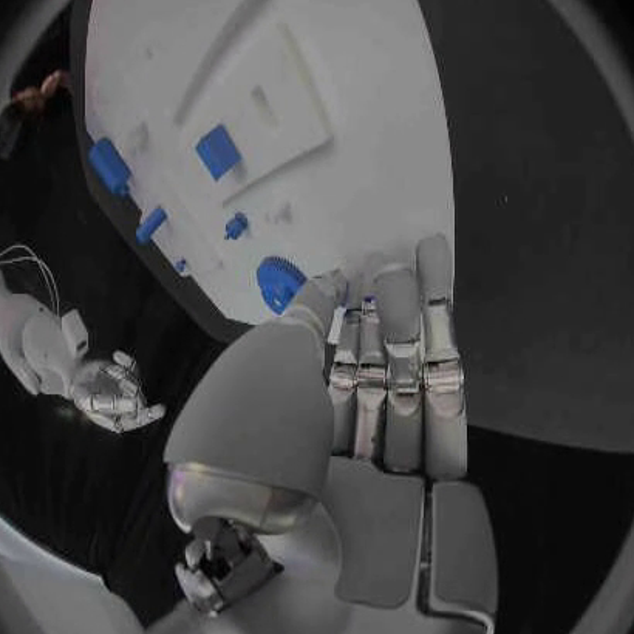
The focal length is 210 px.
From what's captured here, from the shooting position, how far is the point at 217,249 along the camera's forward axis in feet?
0.73

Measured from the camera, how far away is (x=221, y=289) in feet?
0.97

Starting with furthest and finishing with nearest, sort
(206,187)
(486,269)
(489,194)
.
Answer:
(206,187) → (486,269) → (489,194)

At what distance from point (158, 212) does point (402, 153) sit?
0.24 meters

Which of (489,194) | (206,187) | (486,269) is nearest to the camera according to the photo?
(489,194)

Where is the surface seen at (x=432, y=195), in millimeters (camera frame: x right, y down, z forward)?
(59, -51, 95)

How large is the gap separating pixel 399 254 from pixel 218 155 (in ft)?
0.40

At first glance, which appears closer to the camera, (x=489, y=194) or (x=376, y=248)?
(x=489, y=194)

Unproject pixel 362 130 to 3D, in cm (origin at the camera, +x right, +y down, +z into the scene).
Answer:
(2.2, -7.3, 8.8)

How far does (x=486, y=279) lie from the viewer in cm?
11.2

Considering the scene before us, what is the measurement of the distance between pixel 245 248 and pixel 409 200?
153mm

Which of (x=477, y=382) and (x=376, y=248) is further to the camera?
(x=477, y=382)

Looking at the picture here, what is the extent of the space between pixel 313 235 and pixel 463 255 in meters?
0.10

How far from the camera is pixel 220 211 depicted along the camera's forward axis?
6.77 inches

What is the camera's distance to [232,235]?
16.4 centimetres

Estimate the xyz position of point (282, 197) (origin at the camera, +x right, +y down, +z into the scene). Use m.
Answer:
(-0.024, -0.067, 0.139)

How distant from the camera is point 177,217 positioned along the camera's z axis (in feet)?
0.65

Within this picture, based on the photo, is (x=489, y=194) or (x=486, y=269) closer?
(x=489, y=194)

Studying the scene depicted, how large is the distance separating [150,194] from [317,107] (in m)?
0.23

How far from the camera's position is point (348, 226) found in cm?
13.3

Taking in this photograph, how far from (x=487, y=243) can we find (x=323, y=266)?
0.12m

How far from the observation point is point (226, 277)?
0.26 m

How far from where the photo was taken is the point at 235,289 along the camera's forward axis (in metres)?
0.28
